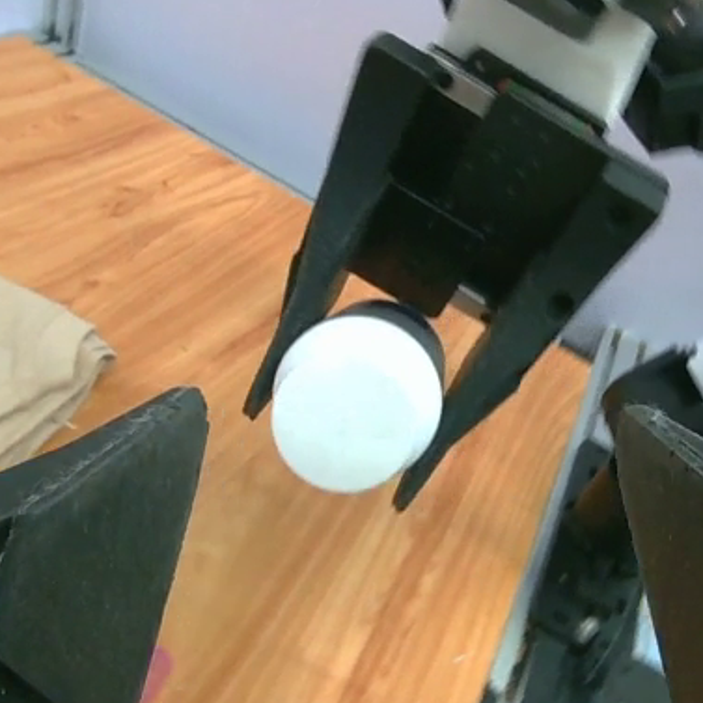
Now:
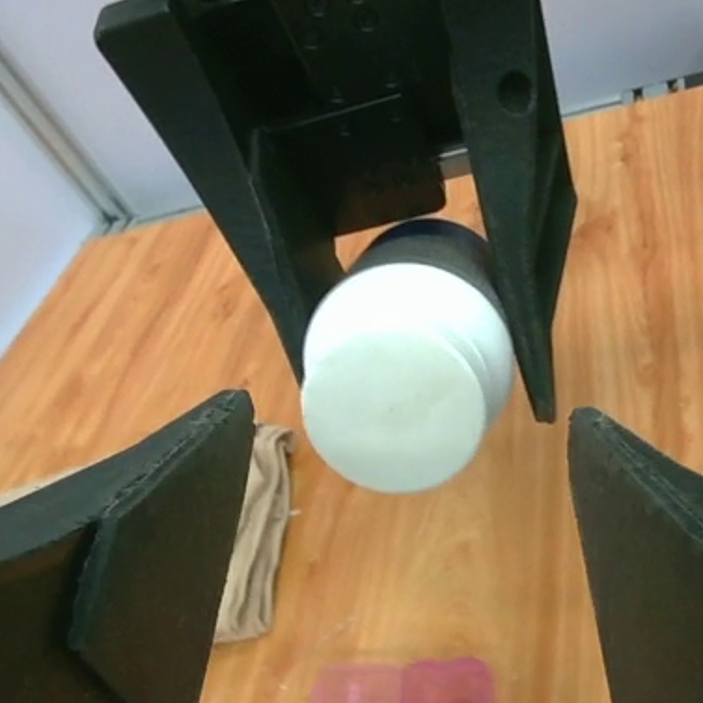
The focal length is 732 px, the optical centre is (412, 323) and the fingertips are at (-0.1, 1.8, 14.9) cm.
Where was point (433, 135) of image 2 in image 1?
[470, 274]
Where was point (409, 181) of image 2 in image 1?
[432, 286]
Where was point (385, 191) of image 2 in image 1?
[412, 277]
